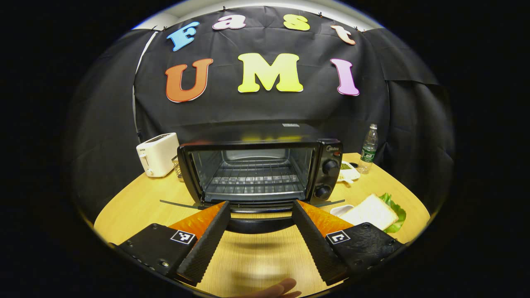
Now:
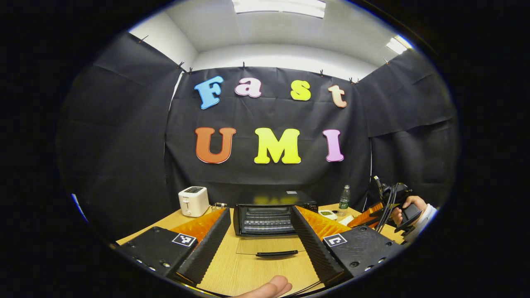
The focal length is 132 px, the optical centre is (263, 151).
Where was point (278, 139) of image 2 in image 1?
[270, 63]
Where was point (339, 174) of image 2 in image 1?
[354, 114]
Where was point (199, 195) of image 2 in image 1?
[159, 143]
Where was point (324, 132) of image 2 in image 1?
[332, 60]
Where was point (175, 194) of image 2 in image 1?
hidden
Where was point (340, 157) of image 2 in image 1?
[355, 91]
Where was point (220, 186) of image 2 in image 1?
[196, 128]
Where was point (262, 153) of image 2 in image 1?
[248, 79]
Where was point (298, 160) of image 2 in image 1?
[299, 88]
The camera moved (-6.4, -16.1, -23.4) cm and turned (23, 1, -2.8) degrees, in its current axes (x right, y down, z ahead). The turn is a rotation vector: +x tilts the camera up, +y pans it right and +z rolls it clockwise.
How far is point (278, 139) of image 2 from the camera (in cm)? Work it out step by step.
In image 1: (270, 63)
Lens distortion: too large to triangulate
Estimated depth: about 93.9 cm
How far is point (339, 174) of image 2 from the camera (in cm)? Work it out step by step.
In image 1: (354, 114)
Lens distortion: too large to triangulate
Estimated depth: about 91.7 cm
